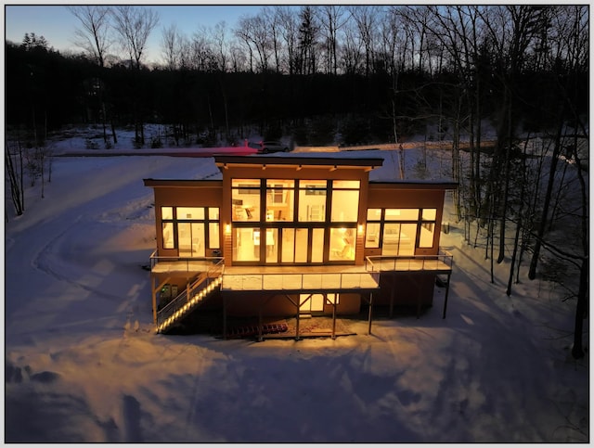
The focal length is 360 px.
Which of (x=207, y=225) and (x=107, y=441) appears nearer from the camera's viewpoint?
(x=107, y=441)

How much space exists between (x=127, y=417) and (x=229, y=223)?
21.8ft

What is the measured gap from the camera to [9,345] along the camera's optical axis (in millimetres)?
10844

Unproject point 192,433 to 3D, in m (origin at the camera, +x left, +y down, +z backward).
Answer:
(2.53, 5.08, -8.70)

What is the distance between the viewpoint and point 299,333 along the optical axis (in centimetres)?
1279

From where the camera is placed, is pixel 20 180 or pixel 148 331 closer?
pixel 148 331

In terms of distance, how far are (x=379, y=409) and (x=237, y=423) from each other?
3745 millimetres

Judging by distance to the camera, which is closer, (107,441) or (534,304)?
(107,441)

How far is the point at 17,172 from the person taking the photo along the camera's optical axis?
23.6 m

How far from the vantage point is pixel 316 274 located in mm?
12859

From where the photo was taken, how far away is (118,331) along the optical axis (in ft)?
40.2

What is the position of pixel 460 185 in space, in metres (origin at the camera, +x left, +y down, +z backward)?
(-9.60, -2.23, -21.03)

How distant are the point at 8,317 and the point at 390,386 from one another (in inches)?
511

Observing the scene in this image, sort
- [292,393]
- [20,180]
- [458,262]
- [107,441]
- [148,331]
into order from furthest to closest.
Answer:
[20,180]
[458,262]
[148,331]
[292,393]
[107,441]

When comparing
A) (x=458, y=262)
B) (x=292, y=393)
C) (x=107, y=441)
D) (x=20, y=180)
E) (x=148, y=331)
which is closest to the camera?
(x=107, y=441)

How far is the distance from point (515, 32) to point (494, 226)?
9.43 m

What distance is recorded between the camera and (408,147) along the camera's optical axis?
1208 inches

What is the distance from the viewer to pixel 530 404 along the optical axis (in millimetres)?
10336

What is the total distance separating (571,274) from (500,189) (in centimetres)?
504

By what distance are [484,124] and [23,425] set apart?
3643 centimetres

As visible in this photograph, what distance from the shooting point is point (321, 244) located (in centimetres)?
1375

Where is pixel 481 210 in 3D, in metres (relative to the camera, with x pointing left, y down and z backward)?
(-10.16, -0.77, -19.78)

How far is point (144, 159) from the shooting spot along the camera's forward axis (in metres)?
29.1
